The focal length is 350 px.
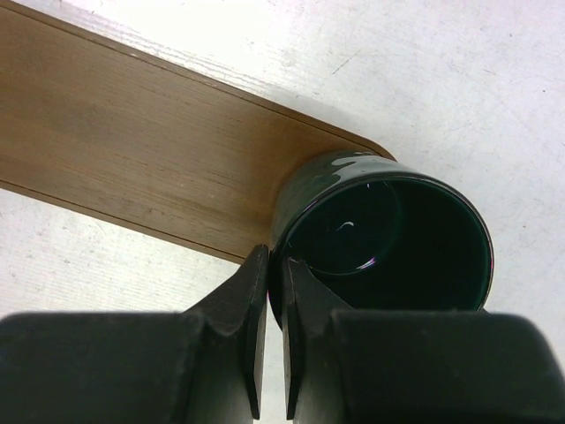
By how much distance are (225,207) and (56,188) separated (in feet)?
0.328

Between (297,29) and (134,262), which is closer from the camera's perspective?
(297,29)

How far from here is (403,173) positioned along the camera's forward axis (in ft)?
0.412

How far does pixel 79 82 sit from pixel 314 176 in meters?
0.138

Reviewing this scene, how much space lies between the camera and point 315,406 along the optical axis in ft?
0.169

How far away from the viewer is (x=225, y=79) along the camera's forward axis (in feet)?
0.704

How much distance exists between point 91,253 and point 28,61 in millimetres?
125

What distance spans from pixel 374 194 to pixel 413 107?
0.066 meters

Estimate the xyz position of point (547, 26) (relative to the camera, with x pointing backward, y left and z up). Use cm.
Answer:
(-21.5, -16.7, 11.5)

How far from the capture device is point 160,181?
20.5cm

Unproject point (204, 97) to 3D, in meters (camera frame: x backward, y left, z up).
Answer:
(-0.192, 0.042, 0.063)

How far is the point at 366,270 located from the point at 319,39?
0.479 feet

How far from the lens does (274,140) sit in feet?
0.660

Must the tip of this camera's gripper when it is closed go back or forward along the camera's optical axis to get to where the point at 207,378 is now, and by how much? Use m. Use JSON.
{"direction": "back", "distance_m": 0.106}

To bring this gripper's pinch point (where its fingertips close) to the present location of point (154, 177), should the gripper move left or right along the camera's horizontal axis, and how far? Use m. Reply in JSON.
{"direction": "left", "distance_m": 0.072}

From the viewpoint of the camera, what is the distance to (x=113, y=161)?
200 millimetres

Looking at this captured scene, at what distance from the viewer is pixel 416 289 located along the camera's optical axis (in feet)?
0.597

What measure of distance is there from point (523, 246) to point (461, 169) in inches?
3.22

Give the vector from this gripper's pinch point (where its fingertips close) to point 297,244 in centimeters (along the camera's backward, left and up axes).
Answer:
(-6.6, -1.4, -0.2)

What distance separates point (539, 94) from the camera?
22.7cm

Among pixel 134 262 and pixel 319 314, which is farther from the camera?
pixel 134 262

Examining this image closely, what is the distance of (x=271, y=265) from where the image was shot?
131mm

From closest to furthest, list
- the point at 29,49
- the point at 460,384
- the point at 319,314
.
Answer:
the point at 460,384, the point at 319,314, the point at 29,49

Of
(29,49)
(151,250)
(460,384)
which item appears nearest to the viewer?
(460,384)

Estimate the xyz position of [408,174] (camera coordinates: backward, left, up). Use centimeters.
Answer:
(-12.6, -4.6, 1.3)

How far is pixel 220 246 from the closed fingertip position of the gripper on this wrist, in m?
0.079

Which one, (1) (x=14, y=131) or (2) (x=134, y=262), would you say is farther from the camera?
(2) (x=134, y=262)
